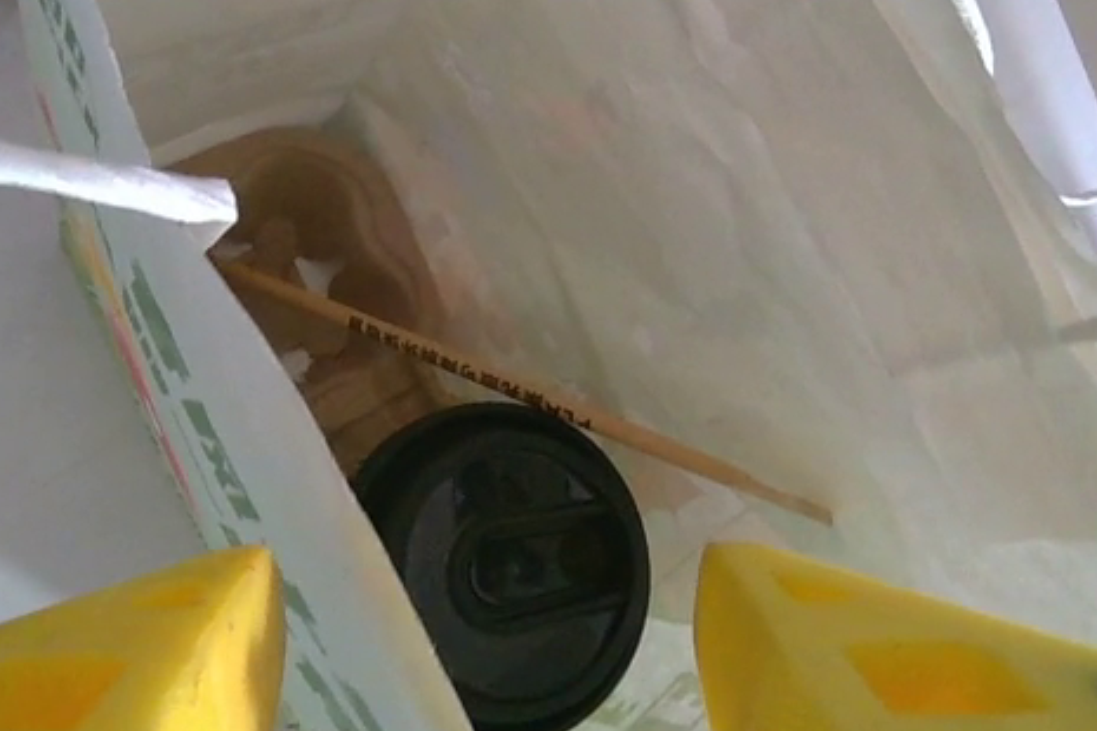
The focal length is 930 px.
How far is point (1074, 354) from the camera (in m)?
0.153
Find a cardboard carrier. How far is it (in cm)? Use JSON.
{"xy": [296, 239], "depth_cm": 36.1}
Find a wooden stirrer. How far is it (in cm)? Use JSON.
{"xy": [520, 394], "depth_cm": 26.6}
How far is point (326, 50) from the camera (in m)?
0.286
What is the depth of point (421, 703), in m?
0.099
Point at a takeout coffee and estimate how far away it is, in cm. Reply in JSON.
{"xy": [501, 574], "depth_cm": 23.8}
